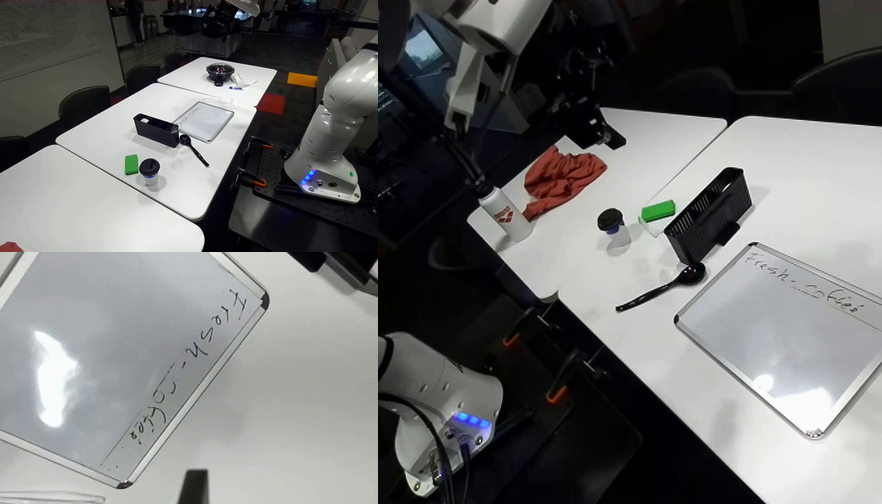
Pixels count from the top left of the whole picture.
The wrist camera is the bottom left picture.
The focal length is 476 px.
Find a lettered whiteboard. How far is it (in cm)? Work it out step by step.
Location: (99, 328)
Edge pixels: (6, 275), (194, 403)
Size in the image = sqrt((194 - 6)^2 + (403 - 275)^2) = 227 px
True size ≈ 28.2 cm
Depth = focal length * true size / size in the image = 476 * 28.2 / 227 = 59.1 cm
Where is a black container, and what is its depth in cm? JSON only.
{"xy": [344, 256], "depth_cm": 56.7}
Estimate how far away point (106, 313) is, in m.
0.579
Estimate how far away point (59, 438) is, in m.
0.631
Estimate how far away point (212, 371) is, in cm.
67.7
